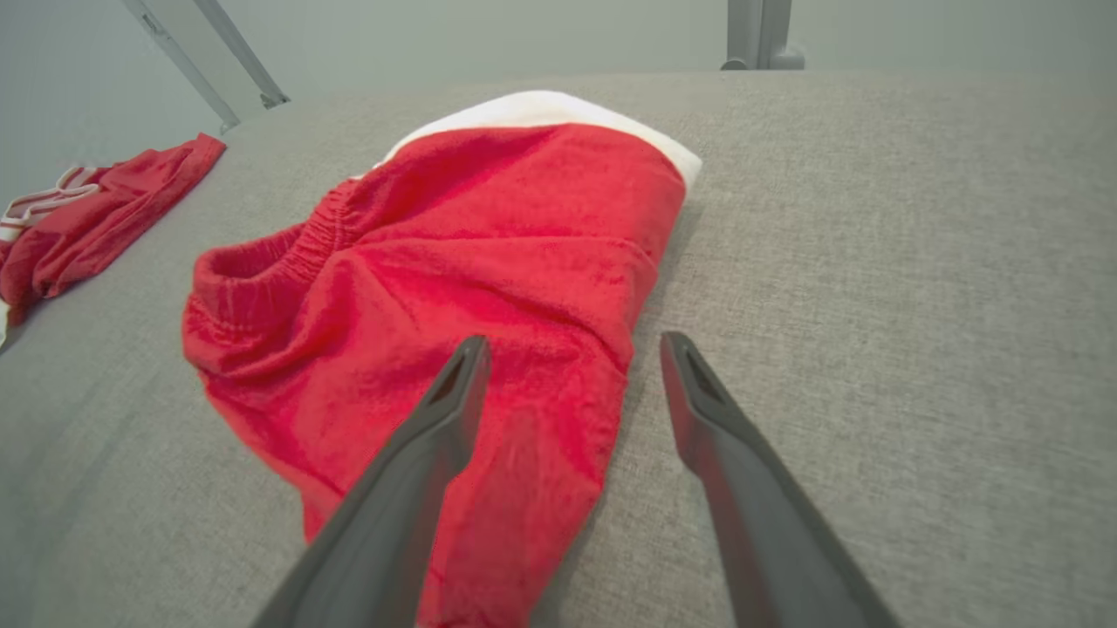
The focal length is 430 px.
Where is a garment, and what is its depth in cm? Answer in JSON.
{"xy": [494, 236], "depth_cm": 13.9}
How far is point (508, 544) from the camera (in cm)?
10.9
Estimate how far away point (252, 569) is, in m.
0.144
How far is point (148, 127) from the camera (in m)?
0.771
